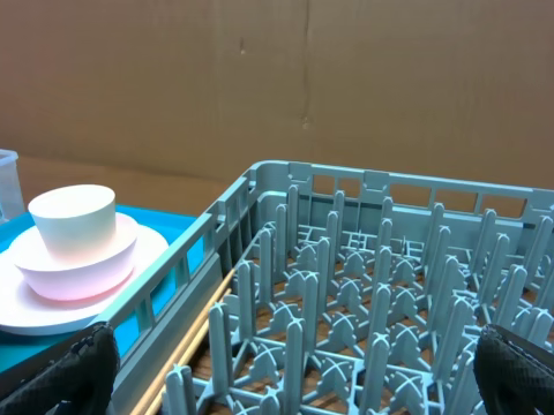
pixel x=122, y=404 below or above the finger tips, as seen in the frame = below
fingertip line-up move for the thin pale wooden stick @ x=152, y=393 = 10 centimetres left, 15 centimetres down
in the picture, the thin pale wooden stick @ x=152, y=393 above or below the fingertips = below
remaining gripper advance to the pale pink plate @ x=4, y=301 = 20 centimetres
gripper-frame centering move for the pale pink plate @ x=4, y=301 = 27 centimetres left, 15 centimetres down
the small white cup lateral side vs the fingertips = left
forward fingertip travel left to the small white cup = 24 centimetres
